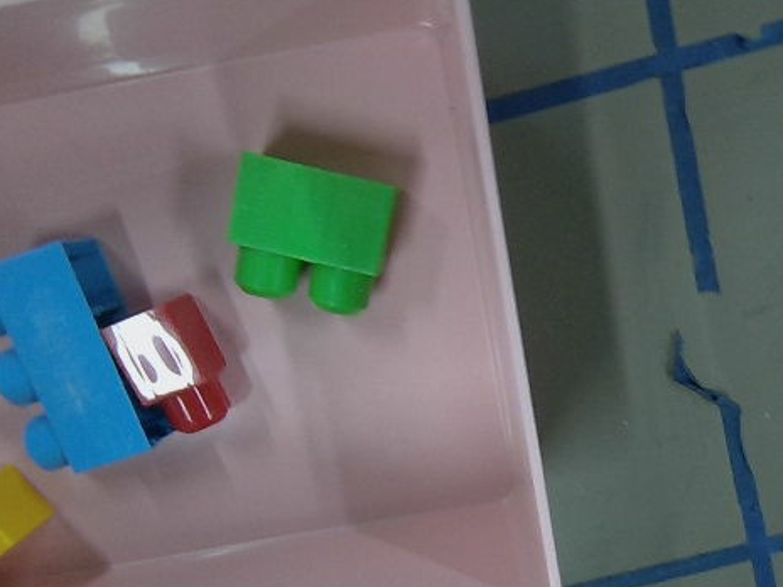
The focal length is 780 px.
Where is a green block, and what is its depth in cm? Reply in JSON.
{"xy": [297, 211], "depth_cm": 34.0}
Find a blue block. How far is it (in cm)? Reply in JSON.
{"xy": [27, 296], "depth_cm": 34.4}
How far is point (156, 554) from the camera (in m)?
0.401
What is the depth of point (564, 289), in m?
0.387
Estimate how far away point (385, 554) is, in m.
0.356
